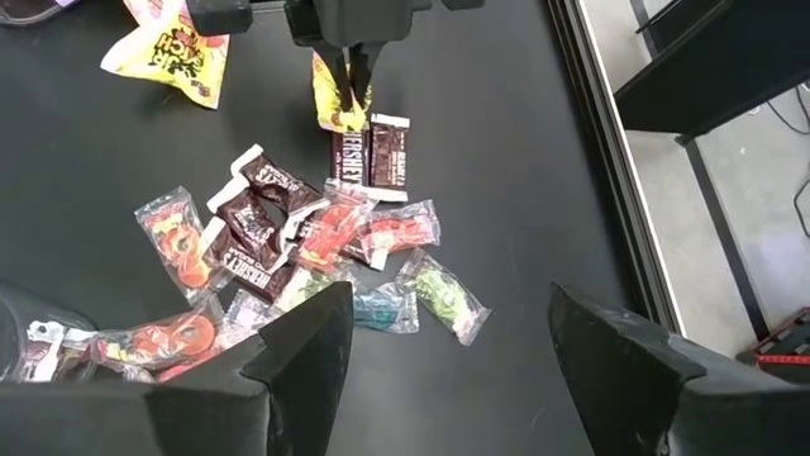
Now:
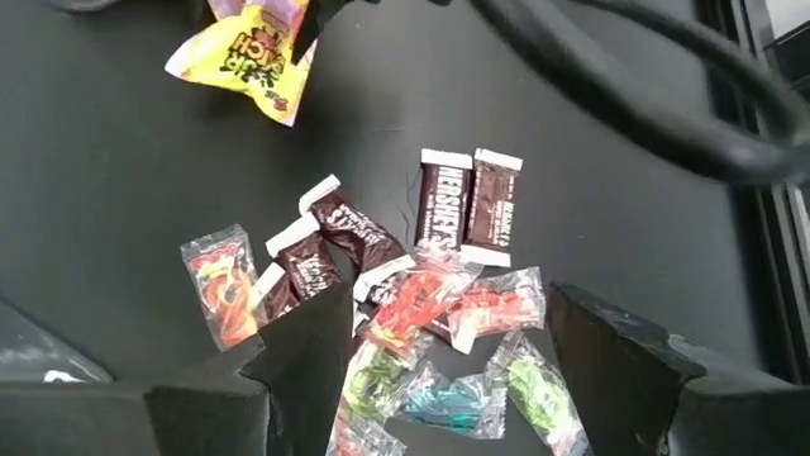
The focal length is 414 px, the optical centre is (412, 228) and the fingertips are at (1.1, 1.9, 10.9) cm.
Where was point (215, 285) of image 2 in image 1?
[169, 238]
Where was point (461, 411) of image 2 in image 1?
[381, 308]
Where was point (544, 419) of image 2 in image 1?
[449, 313]
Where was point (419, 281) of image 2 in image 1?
[334, 214]
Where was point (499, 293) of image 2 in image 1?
[400, 220]
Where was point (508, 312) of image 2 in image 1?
[408, 233]
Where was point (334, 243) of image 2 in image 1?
[264, 197]
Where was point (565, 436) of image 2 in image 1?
[464, 322]
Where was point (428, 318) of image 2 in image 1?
[344, 240]
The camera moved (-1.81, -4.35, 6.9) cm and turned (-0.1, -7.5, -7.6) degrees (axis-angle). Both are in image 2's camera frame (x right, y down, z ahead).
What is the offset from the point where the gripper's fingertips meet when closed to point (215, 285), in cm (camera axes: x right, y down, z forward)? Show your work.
Same point in image 1: (169, 238)
Lens distortion: small
With the camera's turn undone = (169, 238) rotated by (0.1, 7.5, 7.6) degrees = (238, 210)
Disparity in y = 210 - 285 = -75 px
Pixels from centre = 210 - 228 = -18 px
Depth = (focal length * move down - pixels from centre * move ahead) / disparity = (414 * (-4.35) - (-18) * 6.9) / (-75) = (-1800.9 - (-124.2)) / (-75) = -1676.7 / (-75) = 22.4 cm
Right of the camera = (x - centre x) * depth / focal length = (215 - 412) * 22.4 / 414 = -10.7 cm
Down from the camera = (y - centre y) * depth / focal length = (285 - 228) * 22.4 / 414 = 3.1 cm
Offset = (right, down, depth) - fingertips = (-10.7, 3.1, 22.4) - (1.1, 1.9, 10.9) = (-11.8, 1.2, 11.5) cm
Between the fingers? no
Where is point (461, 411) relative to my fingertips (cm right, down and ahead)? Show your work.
Same point in image 1: (381, 308)
Lens distortion: small
With the camera's turn undone = (381, 308) rotated by (0.1, 7.5, 7.6) degrees = (425, 306)
Disparity in y = 306 - 411 = -105 px
Pixels from centre = 306 - 228 = 78 px
Depth = (focal length * move down - pixels from centre * move ahead) / disparity = (414 * (-4.35) - 78 * 6.9) / (-105) = (-1800.9 - 538.2) / (-105) = -2339.1 / (-105) = 22.3 cm
Right of the camera = (x - centre x) * depth / focal length = (461 - 412) * 22.3 / 414 = 2.6 cm
Down from the camera = (y - centre y) * depth / focal length = (411 - 228) * 22.3 / 414 = 9.9 cm
Offset = (right, down, depth) - fingertips = (2.6, 9.9, 22.3) - (1.1, 1.9, 10.9) = (1.5, 8.0, 11.4) cm
Between the fingers? no
